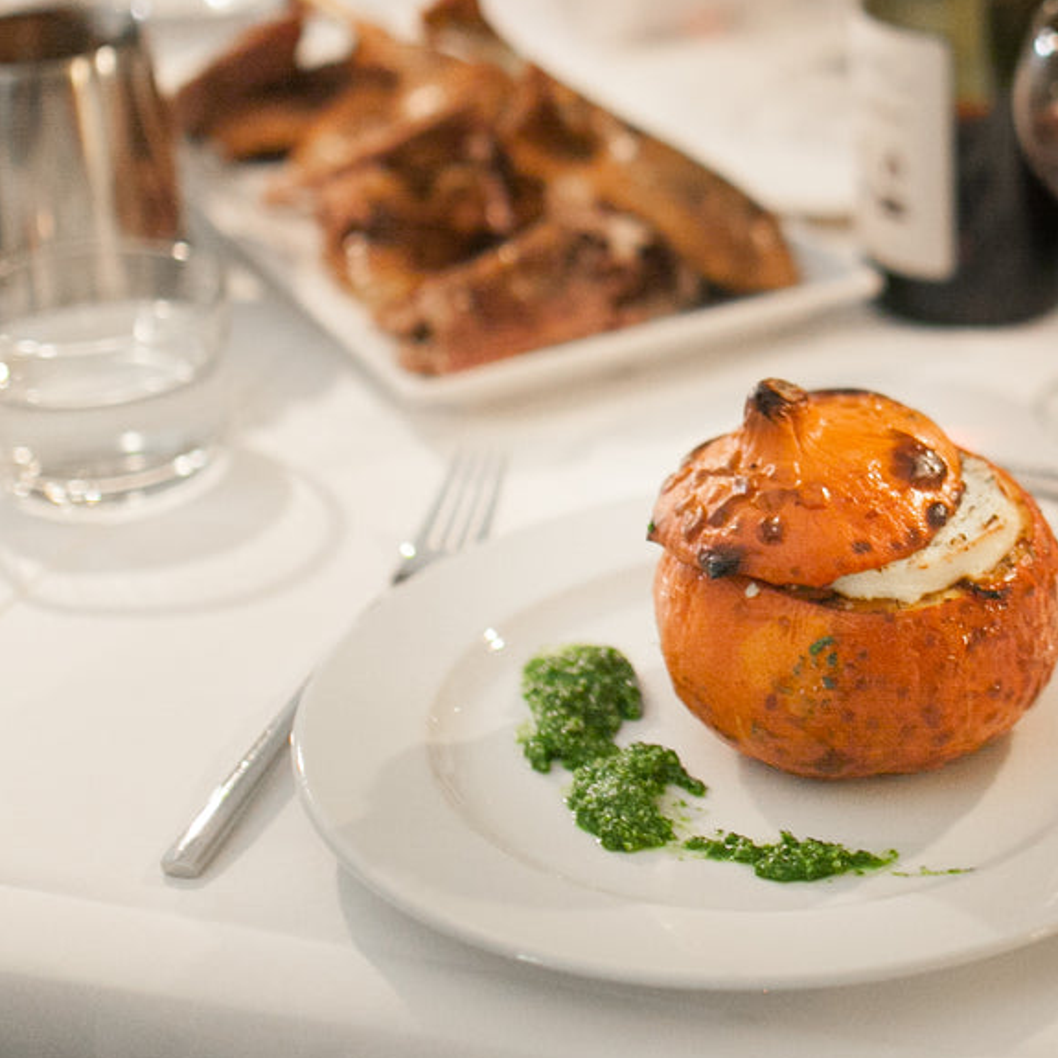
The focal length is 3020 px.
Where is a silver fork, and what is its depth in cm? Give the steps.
Location: (414, 556)
Edge pixels: (170, 873), (497, 453)
Size in the image = √((497 − 170)² + (873 − 453)²) = 532 px
True size ≈ 16.6 cm
Distance from the camera = focal length × true size ÷ size in the image = 3020 × 16.6 ÷ 532 = 94.2 cm
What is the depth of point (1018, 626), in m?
0.792
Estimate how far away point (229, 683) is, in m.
0.885
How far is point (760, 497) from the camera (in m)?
0.785
